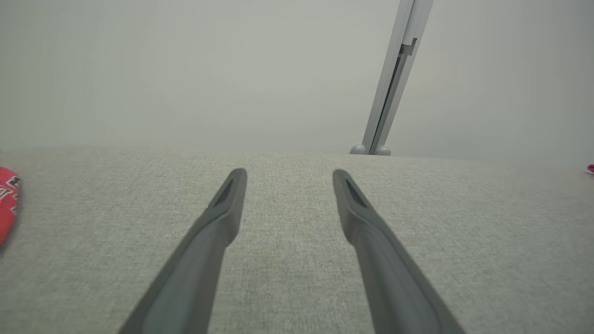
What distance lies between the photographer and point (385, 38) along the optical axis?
1.572 feet

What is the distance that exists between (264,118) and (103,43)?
363mm

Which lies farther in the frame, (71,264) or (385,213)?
(385,213)

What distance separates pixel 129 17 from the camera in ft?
1.414

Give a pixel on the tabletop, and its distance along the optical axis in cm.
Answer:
[297,279], 13.0 cm

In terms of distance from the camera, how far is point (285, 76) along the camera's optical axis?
50.6 centimetres

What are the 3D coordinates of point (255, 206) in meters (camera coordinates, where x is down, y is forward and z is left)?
(0.036, 0.182, 0.032)

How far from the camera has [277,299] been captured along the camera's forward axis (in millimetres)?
118

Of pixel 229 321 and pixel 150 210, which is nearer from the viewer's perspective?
pixel 229 321

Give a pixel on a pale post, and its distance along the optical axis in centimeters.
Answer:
(394, 79), 53.6 centimeters

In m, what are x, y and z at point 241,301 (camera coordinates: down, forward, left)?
(0.072, 0.117, 0.028)

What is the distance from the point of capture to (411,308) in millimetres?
52

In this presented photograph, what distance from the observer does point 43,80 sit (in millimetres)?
477

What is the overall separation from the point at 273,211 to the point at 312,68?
0.407m

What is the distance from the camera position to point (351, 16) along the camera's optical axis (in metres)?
0.453

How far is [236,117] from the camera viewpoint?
548 millimetres

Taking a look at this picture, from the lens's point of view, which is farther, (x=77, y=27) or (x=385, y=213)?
(x=77, y=27)

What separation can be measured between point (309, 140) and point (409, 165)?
13.19 inches

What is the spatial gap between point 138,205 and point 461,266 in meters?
0.232
